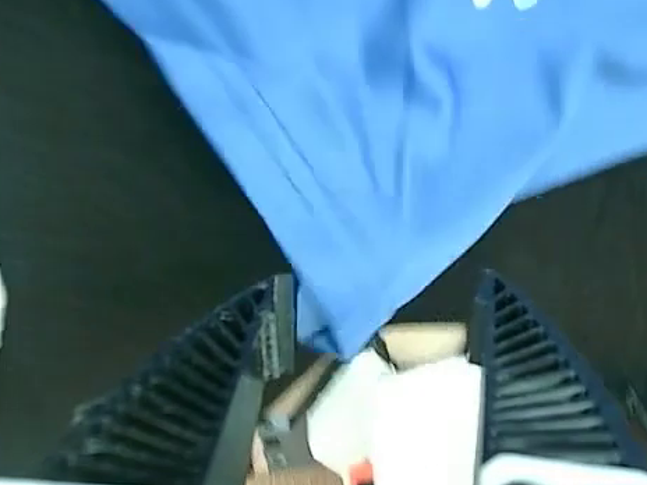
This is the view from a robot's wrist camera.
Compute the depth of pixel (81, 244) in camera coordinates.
22.0 cm.
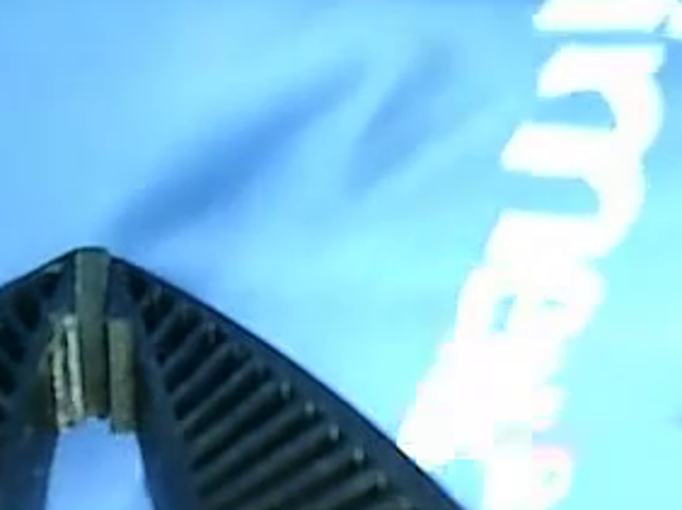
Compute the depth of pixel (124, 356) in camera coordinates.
11.6 cm.
